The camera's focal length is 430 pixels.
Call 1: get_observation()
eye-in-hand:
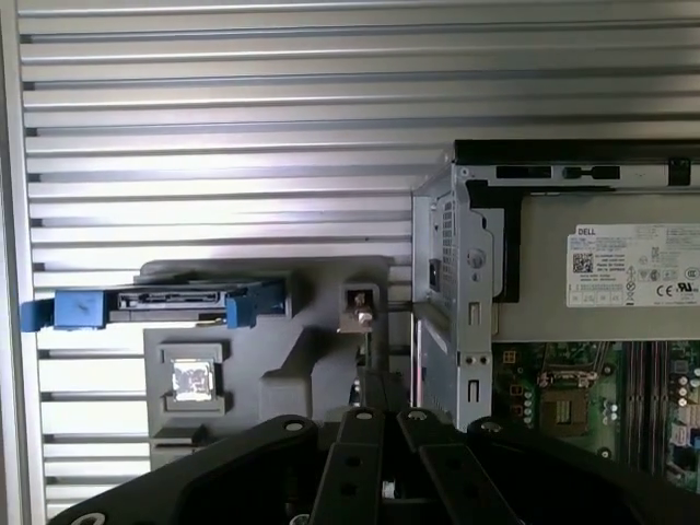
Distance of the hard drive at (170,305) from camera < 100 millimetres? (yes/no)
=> No.
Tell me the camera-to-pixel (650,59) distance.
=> The camera is 362 millimetres from pixel (650,59).
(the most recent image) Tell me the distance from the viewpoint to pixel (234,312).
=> 217 millimetres from the camera.
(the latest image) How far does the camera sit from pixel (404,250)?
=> Estimated at 377 millimetres.
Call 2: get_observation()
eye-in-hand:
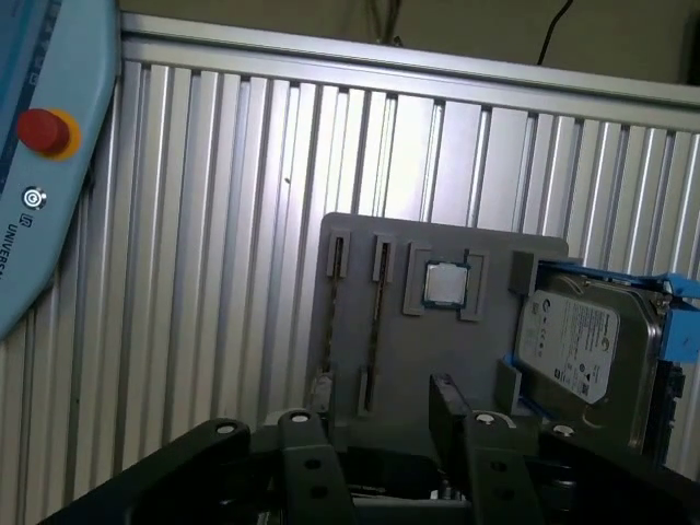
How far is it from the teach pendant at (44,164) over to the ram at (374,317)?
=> Around 274 millimetres.
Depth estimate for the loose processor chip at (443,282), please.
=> Around 345 millimetres.
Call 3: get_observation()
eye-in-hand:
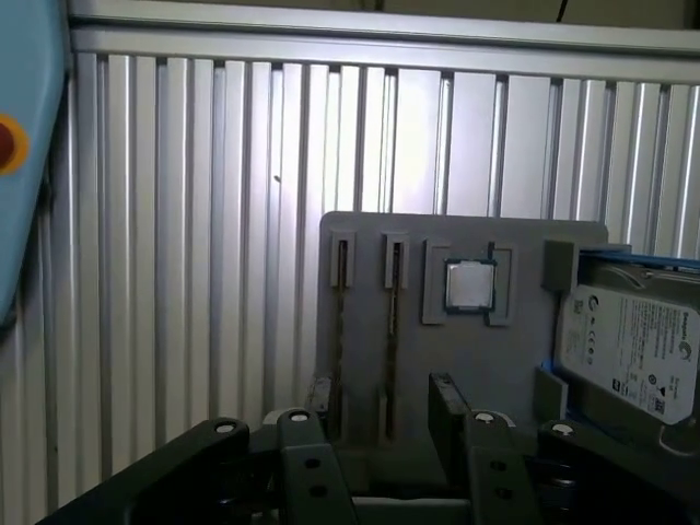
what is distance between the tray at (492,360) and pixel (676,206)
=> Around 177 millimetres, point to point.
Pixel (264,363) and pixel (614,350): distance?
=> Around 227 millimetres, point to point.
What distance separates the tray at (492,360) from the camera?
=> About 312 millimetres from the camera.
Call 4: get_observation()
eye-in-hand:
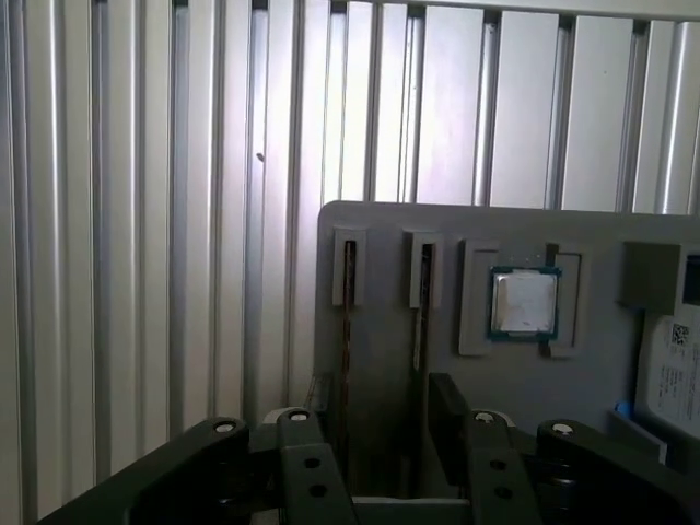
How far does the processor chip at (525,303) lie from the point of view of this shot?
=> It's 214 millimetres away.
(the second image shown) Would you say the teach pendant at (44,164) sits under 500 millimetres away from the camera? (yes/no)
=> Yes.
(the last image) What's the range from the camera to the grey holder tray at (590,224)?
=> It's about 223 millimetres away.
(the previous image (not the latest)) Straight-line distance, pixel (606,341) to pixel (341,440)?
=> Roughly 186 millimetres in a straight line.
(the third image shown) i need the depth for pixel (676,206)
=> The camera is 314 millimetres from pixel (676,206).
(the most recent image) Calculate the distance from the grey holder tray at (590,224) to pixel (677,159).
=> ~62 millimetres
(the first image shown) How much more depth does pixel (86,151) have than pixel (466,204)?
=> Pixel (86,151) is 171 millimetres farther back.
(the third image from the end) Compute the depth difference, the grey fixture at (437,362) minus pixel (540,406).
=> The grey fixture at (437,362) is farther by 53 millimetres.
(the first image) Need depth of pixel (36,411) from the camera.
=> 392 millimetres.
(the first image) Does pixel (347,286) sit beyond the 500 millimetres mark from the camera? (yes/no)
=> No.
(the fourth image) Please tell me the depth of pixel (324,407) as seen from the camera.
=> The depth is 125 millimetres.
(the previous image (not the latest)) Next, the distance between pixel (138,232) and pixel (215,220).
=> Roughly 56 millimetres in a straight line.
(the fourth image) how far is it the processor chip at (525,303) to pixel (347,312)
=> Approximately 89 millimetres.
